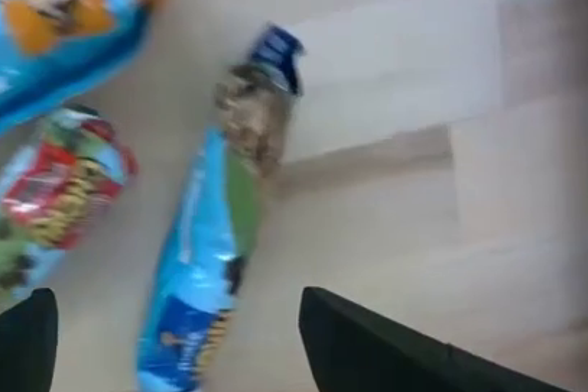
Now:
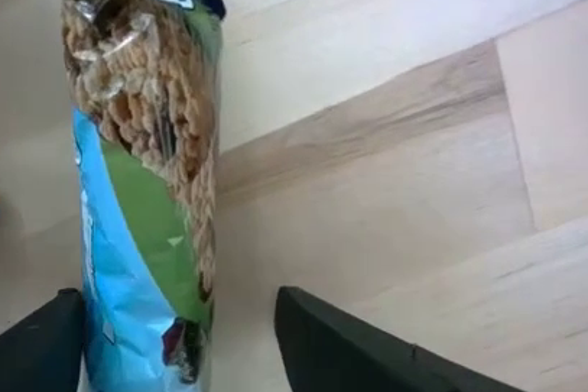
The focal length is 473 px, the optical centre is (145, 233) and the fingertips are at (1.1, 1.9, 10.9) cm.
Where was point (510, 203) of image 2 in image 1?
[449, 223]
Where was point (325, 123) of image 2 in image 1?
[342, 157]
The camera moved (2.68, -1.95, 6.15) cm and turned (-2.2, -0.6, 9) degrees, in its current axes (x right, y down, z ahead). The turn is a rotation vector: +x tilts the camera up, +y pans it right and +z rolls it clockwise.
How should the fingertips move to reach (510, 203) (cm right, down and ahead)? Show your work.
Same point in image 1: (449, 223)
Lens distortion: small
With the camera's turn undone = (449, 223) rotated by (2.2, 0.6, -9) degrees = (450, 156)
Parallax in x = 450 - 510 = -60 px
Pixels from centre = 450 - 145 = 305 px
Depth = (focal length × move right - pixels from centre × move ahead) / parallax = (473 × 2.68 - 305 × 6.15) / (-60) = (1267.64 - 1875.75) / (-60) = -608.11 / (-60) = 10.1 cm
Right of the camera = (x - centre x) × depth / focal length = (510 - 145) × 10.1 / 473 = 7.8 cm
Down from the camera = (y - centre y) × depth / focal length = (203 - 233) × 10.1 / 473 = -0.6 cm
Offset = (right, down, depth) - fingertips = (7.8, -0.6, 10.1) - (1.1, 1.9, 10.9) = (6.7, -2.5, -0.8) cm
Would closing now pinch that exact spot? no
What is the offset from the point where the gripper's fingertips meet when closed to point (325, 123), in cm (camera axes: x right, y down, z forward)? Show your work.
Same point in image 1: (342, 157)
Lens distortion: small
With the camera's turn undone = (342, 157) rotated by (2.2, 0.6, -9) degrees = (334, 107)
Parallax in y = 107 - 123 = -16 px
Pixels from centre = 107 - 233 = -126 px
Depth = (focal length × move down - pixels from centre × move ahead) / parallax = (473 × (-1.95) - (-126) × 6.15) / (-16) = (-922.35 - (-774.9)) / (-16) = -147.45 / (-16) = 9.2 cm
Right of the camera = (x - centre x) × depth / focal length = (325 - 145) × 9.2 / 473 = 3.5 cm
Down from the camera = (y - centre y) × depth / focal length = (123 - 233) × 9.2 / 473 = -2.1 cm
Offset = (right, down, depth) - fingertips = (3.5, -2.1, 9.2) - (1.1, 1.9, 10.9) = (2.4, -4.0, -1.7) cm
Would closing now pinch that exact spot? no
